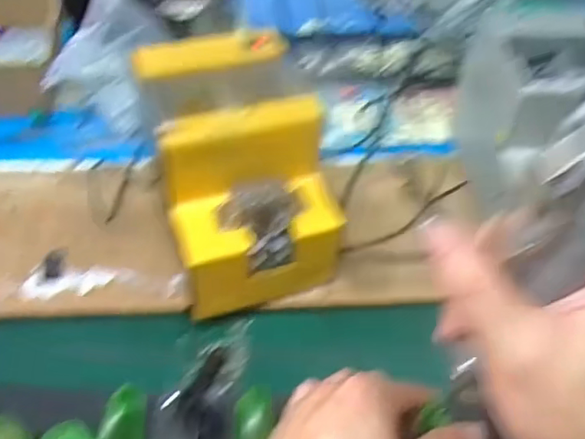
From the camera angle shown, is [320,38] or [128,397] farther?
[320,38]

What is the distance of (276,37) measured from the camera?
0.48m

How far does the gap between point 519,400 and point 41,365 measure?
0.37 metres

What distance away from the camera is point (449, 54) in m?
0.69

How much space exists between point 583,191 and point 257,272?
0.932 feet

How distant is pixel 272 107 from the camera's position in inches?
16.37

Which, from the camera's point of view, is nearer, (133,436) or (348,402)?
(348,402)

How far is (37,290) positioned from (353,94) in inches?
15.90

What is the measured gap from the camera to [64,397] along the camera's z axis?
1.450 feet

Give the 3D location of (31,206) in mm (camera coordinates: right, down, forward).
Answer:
(-248, -13, 529)

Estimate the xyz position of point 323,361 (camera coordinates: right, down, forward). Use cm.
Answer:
(2.7, 12.3, 49.4)

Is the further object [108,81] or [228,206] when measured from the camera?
[108,81]

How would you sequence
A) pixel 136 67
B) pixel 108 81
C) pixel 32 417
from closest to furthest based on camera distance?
pixel 32 417, pixel 136 67, pixel 108 81

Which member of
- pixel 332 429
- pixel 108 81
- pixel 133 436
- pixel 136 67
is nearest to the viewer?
pixel 332 429

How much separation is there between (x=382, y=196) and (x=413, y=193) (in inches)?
1.20

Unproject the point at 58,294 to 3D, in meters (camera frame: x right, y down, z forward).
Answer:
(-0.197, 0.063, 0.471)

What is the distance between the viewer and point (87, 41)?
0.59 m

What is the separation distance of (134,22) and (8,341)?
33.8 cm

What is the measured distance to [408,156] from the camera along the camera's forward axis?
58.6 centimetres

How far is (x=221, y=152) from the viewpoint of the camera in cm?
41.6

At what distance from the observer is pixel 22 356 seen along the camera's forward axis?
1.466 ft

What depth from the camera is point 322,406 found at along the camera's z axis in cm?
32.2

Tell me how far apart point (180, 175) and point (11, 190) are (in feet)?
0.70
